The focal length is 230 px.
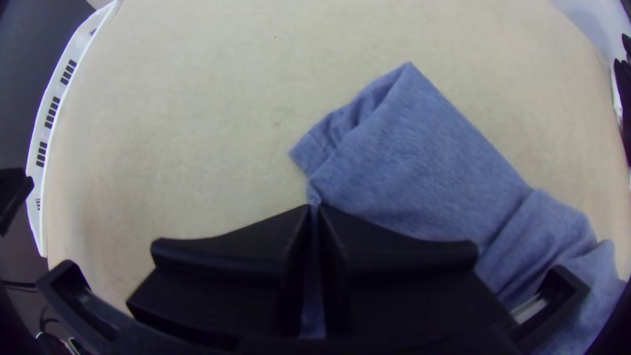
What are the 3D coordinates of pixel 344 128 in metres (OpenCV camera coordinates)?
(0.015, -0.011, 0.116)

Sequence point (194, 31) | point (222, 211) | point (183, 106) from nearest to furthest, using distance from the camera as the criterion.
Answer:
point (222, 211), point (183, 106), point (194, 31)

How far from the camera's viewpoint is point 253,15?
15.6cm

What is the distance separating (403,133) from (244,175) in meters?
0.090

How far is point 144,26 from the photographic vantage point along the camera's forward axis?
0.604ft

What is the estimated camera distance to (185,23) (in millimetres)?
168

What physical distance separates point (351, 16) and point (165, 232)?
0.660 ft

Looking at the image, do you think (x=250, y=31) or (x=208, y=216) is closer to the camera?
(x=208, y=216)

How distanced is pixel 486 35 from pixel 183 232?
0.892ft

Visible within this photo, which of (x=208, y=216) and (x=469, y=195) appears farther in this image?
(x=208, y=216)

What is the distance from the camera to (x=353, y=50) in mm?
136

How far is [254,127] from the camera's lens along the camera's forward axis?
0.130 m

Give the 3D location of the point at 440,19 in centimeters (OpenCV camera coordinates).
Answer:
(9.9, -10.4, 13.7)

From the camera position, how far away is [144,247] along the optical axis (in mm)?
119

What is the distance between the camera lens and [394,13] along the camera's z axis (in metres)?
0.142

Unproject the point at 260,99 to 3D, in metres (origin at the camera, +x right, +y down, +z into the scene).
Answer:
(-0.034, -0.032, 0.134)

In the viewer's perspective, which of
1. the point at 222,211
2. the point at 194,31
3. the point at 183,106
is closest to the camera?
the point at 222,211

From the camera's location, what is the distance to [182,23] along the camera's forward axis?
16.9 centimetres

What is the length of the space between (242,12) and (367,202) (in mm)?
176

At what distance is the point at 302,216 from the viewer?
0.082 metres

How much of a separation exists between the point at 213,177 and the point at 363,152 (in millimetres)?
87

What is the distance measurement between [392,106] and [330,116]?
3.3cm

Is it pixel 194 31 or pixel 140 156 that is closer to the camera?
pixel 140 156
